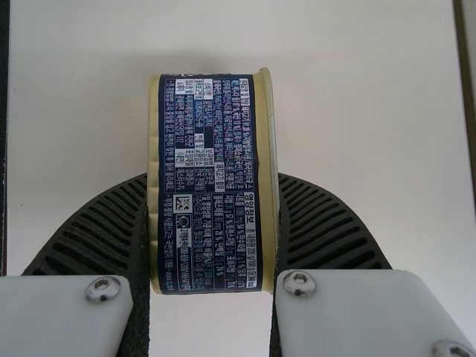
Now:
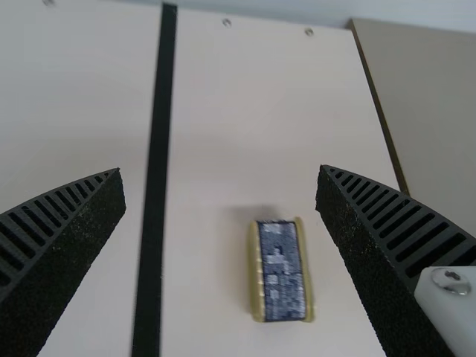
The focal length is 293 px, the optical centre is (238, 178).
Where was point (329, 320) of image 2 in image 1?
hidden
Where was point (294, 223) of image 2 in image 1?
[250, 78]
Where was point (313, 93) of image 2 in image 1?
out of view
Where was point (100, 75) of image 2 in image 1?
out of view
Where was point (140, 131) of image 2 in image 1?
out of view
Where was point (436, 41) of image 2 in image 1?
out of view
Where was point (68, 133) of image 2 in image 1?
out of view
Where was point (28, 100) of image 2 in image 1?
out of view
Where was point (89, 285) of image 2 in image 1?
out of view
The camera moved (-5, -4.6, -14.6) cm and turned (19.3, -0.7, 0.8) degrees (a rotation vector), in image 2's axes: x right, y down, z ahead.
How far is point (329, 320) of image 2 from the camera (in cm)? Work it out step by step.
Match in image 1: hidden, so can't triangulate
Estimated depth ≈ 30.7 cm
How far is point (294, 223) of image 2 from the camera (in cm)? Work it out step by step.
Match in image 1: (250, 78)
Lens distortion: small
With the camera's turn undone = (250, 78) rotated by (-19.3, 0.7, -0.8) degrees = (252, 180)
Shift in y = 180 − 223 = -43 px
Pixels from centre = 180 − 178 = 2 px
Depth = (focal length × move down − pixels from centre × move ahead) / shift = (293 × (-4.6) − 2 × (-14.6)) / (-43) = (-1347.8 − (-29.2)) / (-43) = -1318.6 / (-43) = 30.7 cm
